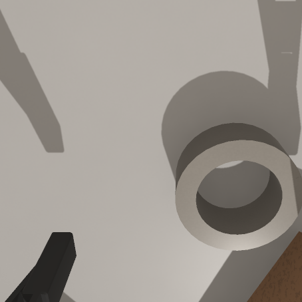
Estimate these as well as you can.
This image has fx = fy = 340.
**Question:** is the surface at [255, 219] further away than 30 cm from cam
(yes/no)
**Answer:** no

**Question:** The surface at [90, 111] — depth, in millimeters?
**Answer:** roughly 135 mm

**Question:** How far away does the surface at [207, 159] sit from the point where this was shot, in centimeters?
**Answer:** roughly 11.9 cm

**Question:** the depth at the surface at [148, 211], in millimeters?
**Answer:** roughly 151 mm

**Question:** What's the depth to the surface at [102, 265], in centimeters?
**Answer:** roughly 16.6 cm

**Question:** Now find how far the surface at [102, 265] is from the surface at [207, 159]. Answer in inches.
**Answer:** roughly 3.3 in

